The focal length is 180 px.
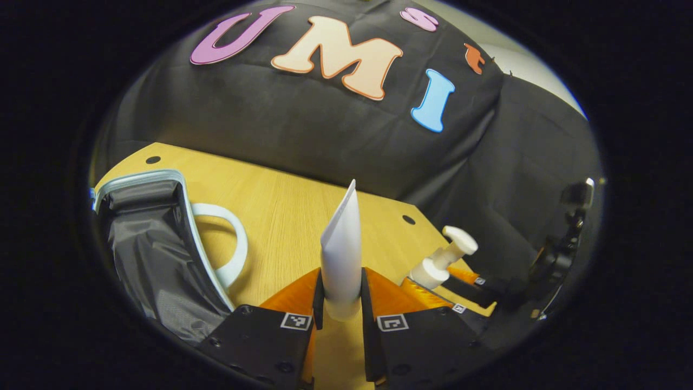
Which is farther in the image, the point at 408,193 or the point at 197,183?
the point at 408,193

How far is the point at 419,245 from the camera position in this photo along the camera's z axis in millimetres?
444

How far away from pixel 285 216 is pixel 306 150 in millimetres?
234

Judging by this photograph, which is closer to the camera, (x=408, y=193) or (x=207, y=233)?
(x=207, y=233)

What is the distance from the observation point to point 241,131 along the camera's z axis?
1.264 feet

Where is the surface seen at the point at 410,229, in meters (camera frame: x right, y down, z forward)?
(0.202, 0.113, 0.511)

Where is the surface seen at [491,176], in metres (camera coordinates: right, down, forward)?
(0.618, -0.106, 0.539)

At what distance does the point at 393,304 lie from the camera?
0.08 m

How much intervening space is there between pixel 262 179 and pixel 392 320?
0.45 metres

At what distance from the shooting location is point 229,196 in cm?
30.8

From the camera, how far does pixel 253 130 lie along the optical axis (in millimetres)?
393

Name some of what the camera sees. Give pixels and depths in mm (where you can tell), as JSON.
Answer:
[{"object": "white handle", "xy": [230, 244], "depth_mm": 211}, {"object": "open suitcase", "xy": [151, 255]}, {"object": "white tube", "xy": [341, 255], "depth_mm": 95}]

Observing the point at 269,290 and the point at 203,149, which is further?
the point at 203,149

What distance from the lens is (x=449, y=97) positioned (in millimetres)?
448

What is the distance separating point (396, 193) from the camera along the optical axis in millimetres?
633

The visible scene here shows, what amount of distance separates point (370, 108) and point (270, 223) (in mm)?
425

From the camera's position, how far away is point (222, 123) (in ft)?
1.15

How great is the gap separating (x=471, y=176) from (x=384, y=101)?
21.56 inches
